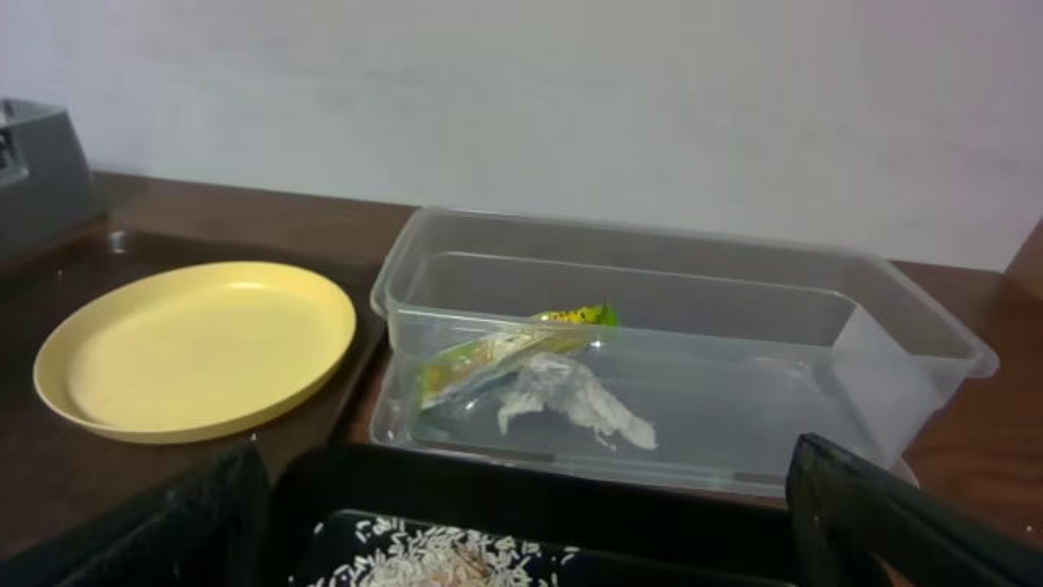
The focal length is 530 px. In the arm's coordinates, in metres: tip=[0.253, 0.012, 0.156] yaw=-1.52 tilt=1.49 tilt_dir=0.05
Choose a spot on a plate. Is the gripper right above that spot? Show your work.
Plate: at (204, 348)
Going straight down, the gripper lands: below the picture
Offset right in the picture ≈ -0.205 m
Offset up in the picture ≈ 0.227 m
Picture right, in the arm's axes = (cos(yaw), sin(yaw)) = (cos(-1.52), sin(-1.52)) = (0.051, -0.999)
Picture up, in the arm's axes = (-sin(yaw), cos(yaw)) = (0.999, 0.051)
Move = offset right · picture right + offset up · picture up = -0.205 · (0.051, -0.999) + 0.227 · (0.999, 0.051) = (0.216, 0.216) m
New position = tip + move = (0.253, 0.012) + (0.216, 0.216) = (0.469, 0.228) m
Length of the move = √(0.216² + 0.216²) = 0.305 m
Lined up (within 0.02 m)? 0.305 ≥ 0.02, so no
